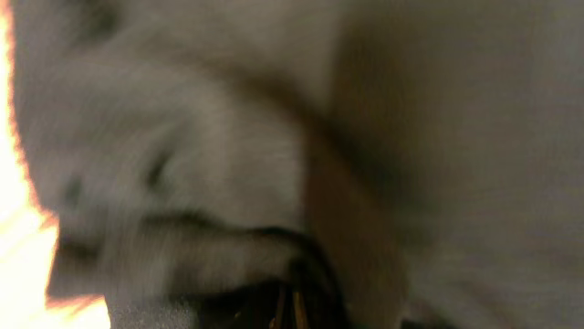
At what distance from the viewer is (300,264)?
0.279 feet
